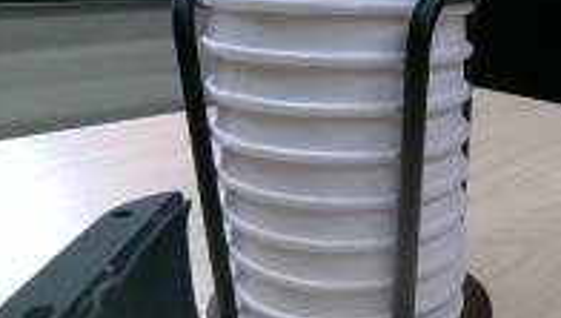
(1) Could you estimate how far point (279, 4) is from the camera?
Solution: 16.7cm.
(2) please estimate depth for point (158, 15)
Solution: 153.0cm.
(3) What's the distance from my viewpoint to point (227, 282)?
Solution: 21.9cm.
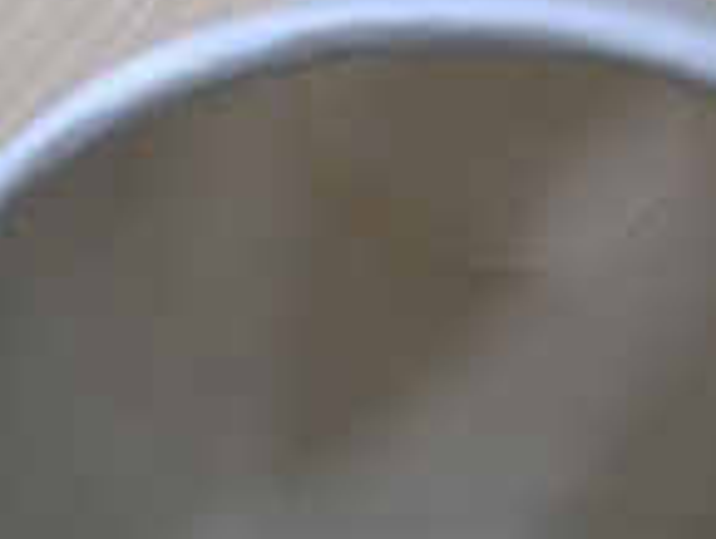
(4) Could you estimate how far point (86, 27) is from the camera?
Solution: 20.6cm.
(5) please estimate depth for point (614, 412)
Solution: 12.4cm.
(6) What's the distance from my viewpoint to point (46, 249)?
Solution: 8.1cm.
